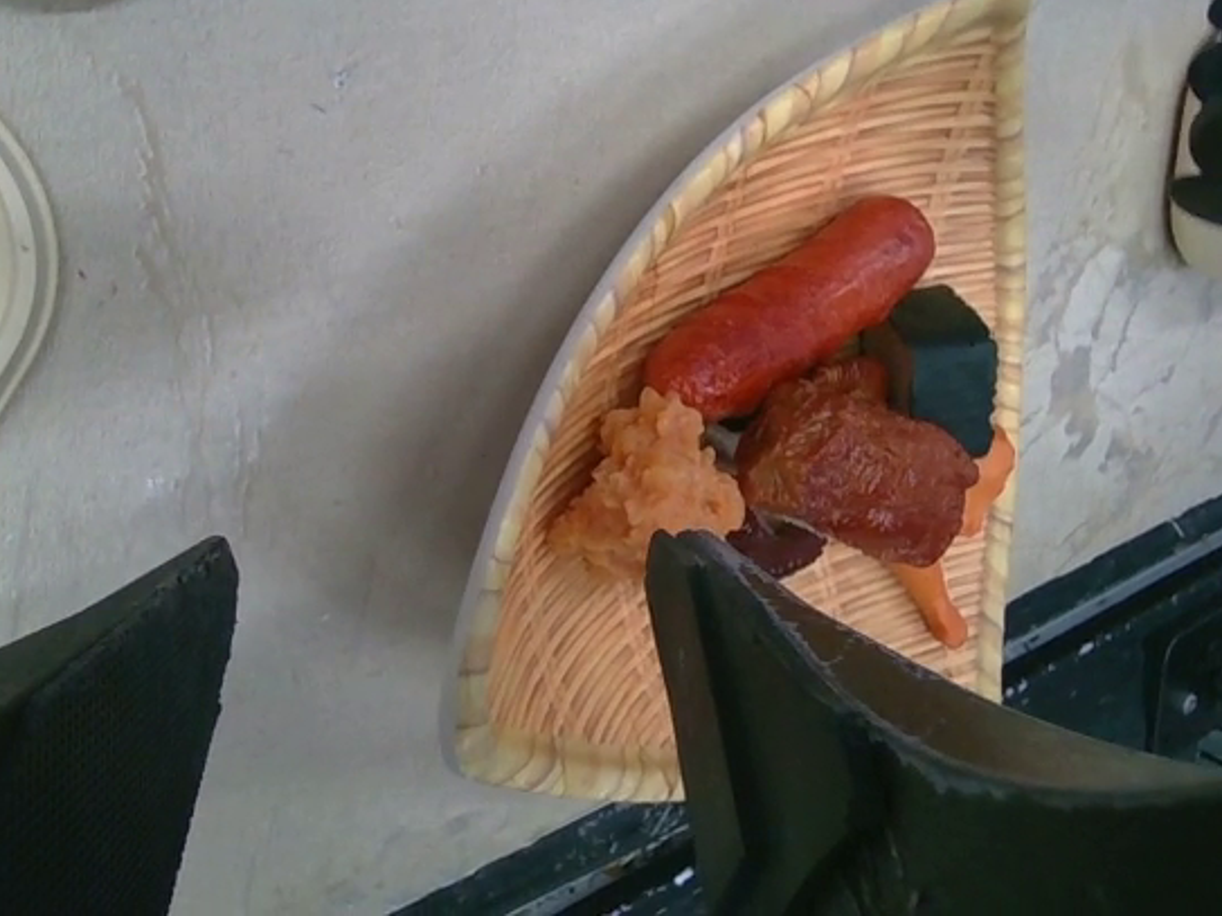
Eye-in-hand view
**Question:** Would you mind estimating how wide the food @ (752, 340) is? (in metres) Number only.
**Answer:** 0.027

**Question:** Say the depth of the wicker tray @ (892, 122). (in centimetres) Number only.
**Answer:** 25.0

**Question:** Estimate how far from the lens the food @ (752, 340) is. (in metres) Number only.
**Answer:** 0.228

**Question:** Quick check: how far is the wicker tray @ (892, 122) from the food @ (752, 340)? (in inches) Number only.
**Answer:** 3.0

